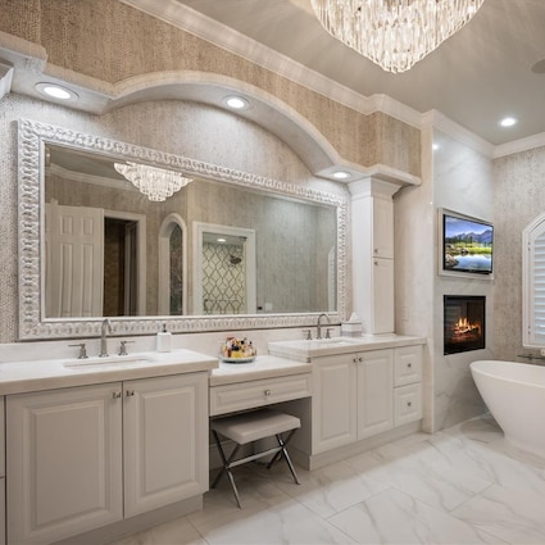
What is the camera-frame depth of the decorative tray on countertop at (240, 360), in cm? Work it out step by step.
Edge pixels: (221, 360), (255, 359)
Physical size parallel to the image plane ≈ 24.3 cm
Size in the image = √((255 - 221)² + (360 - 359)²) = 34 px
Focal length ≈ 400 px
Distance from the camera = focal length · physical size / size in the image = 400 · 24.3 / 34 = 285.9 cm
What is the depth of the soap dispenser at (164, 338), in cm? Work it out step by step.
Edge pixels: (164, 324), (163, 352)
Physical size parallel to the image plane ≈ 18.5 cm
Size in the image = √((164 - 163)² + (352 - 324)²) = 28 px
Distance from the camera = focal length · physical size / size in the image = 400 · 18.5 / 28 = 264.3 cm
